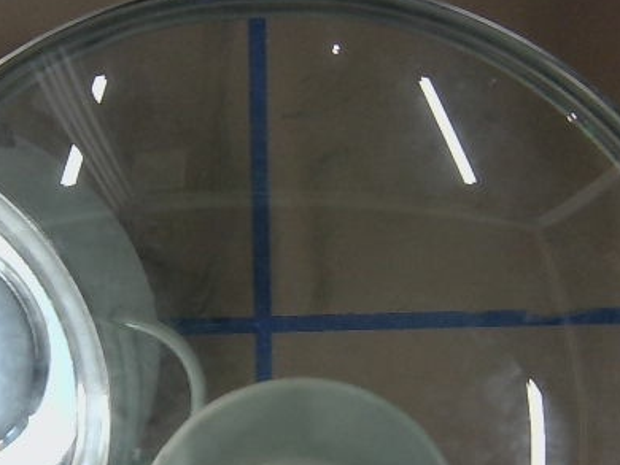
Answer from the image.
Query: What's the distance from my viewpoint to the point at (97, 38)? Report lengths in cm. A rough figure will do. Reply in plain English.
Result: The point at (97, 38) is at a depth of 18cm.
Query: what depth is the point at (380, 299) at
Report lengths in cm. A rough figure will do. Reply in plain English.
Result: The distance from the camera to the point at (380, 299) is 43cm.
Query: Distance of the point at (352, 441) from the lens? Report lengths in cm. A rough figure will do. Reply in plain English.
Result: The distance from the camera to the point at (352, 441) is 15cm.
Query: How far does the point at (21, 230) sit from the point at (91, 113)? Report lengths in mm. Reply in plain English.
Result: The distance separating the point at (91, 113) and the point at (21, 230) is roughly 46mm.
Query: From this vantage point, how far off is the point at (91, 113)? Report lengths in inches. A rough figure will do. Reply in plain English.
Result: Seen from the camera, the point at (91, 113) lies at a depth of 8in.
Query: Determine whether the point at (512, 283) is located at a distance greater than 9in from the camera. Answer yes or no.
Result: Yes
